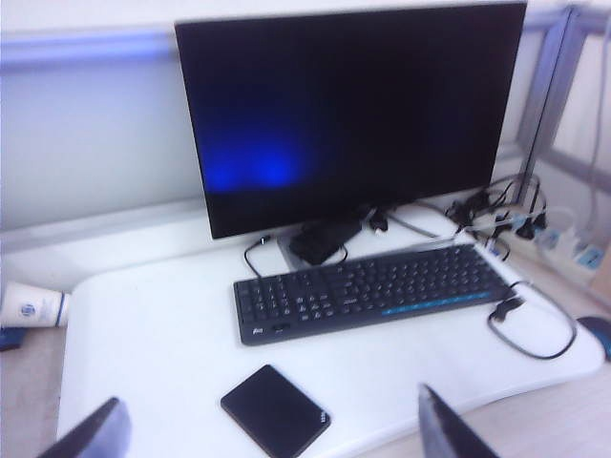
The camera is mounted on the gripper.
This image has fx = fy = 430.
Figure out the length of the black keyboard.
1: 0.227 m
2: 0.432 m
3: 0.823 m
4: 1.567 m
2
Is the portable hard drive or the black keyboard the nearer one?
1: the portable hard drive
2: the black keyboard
1
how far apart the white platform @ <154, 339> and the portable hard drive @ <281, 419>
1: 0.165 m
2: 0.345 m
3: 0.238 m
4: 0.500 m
3
